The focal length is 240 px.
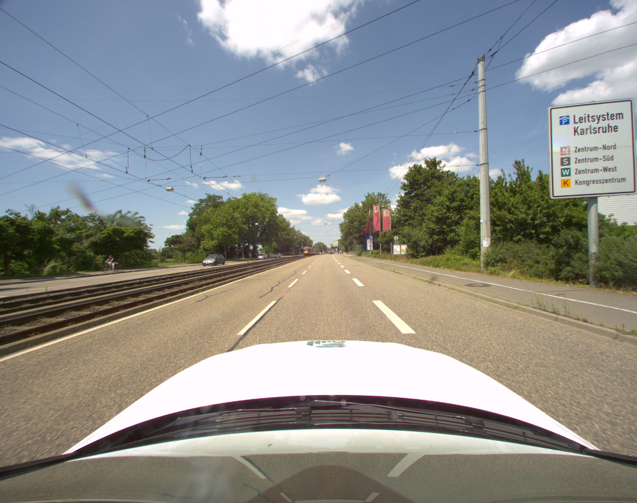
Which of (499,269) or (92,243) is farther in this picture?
(92,243)

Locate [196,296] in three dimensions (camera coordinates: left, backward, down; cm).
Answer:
(447, -841, 161)

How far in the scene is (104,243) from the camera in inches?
1080

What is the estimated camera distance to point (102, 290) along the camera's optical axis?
11076 mm

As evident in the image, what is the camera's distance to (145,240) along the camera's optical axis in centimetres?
3081

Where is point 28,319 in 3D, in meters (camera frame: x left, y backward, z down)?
(7.42, -6.01, 1.72)

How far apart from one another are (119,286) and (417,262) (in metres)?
20.7

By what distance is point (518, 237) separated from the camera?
51.1ft

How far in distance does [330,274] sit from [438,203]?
15447 millimetres

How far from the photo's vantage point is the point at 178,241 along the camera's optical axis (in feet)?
130

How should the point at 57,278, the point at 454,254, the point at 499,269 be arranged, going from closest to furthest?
the point at 499,269 < the point at 454,254 < the point at 57,278

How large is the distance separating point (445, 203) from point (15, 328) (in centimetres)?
2749

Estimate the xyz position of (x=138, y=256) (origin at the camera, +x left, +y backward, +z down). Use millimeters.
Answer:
(36110, -46735, 1245)

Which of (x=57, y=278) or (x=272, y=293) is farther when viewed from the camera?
(x=57, y=278)

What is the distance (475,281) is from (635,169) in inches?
225

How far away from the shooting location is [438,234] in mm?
24672

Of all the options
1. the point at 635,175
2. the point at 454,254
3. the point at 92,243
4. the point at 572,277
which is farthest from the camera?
the point at 92,243

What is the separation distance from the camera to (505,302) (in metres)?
6.41

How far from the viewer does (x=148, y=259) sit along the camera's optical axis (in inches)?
1970

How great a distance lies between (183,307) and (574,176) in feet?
41.9

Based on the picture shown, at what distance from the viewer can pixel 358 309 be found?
20.2 ft

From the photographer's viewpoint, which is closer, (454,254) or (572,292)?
(572,292)

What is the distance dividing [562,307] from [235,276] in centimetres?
1493
